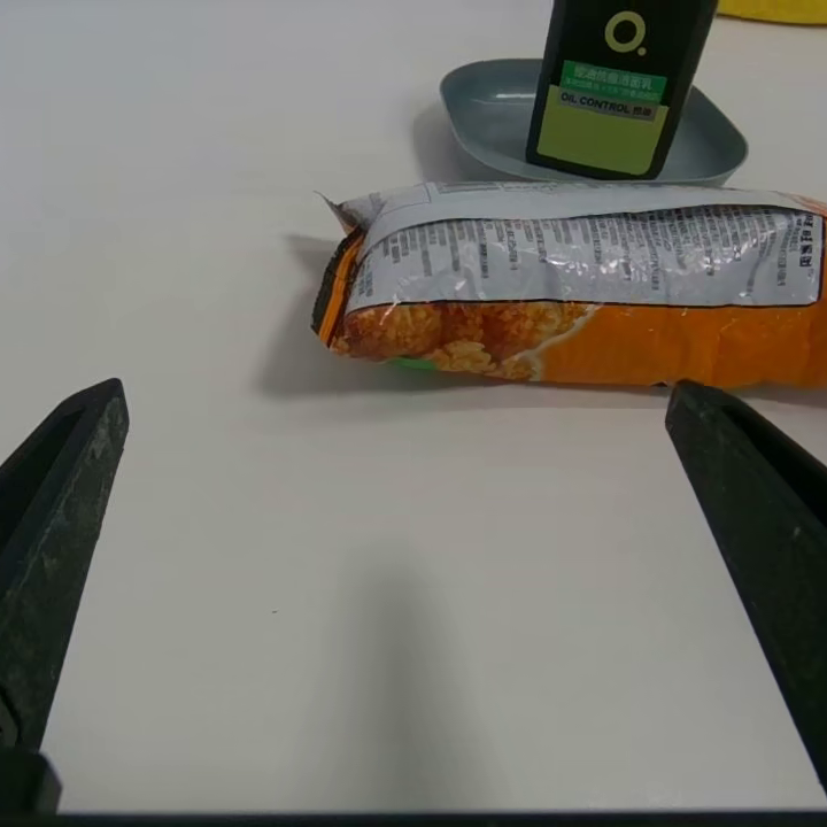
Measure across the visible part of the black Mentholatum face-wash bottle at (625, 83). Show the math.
Real size ≈ 6.1 cm
Edges: (542, 67), (687, 95)
Size in pixels = √((687 - 542)² + (95 - 67)²) = 148 px
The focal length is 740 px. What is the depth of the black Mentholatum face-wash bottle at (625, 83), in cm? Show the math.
Distance = focal length × real size / size in pixels = 740 × 6.1 / 148 = 30.5 cm
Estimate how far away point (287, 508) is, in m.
0.22
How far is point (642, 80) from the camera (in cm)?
30.8
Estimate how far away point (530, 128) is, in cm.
37.6
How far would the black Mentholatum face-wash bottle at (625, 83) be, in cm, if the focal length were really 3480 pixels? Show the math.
Distance = focal length × real size / size in pixels = 3480 × 6.1 / 148 = 143.4 cm
